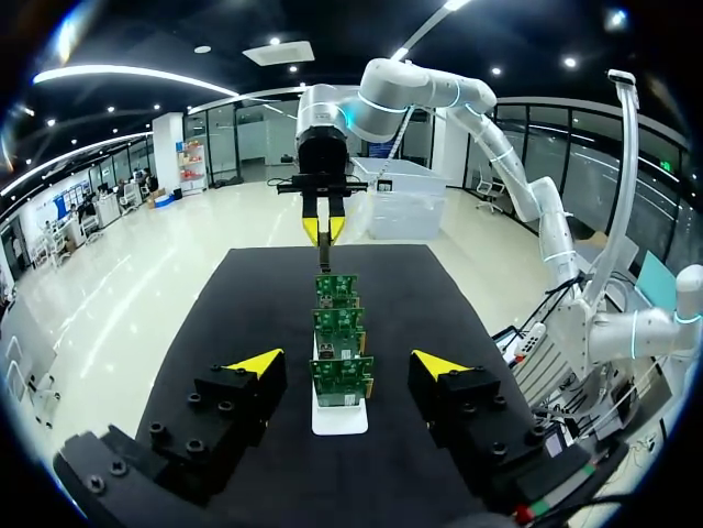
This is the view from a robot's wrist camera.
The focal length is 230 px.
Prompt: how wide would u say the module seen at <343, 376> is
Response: 6.9 centimeters

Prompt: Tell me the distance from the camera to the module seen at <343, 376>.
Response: 23.6 centimeters

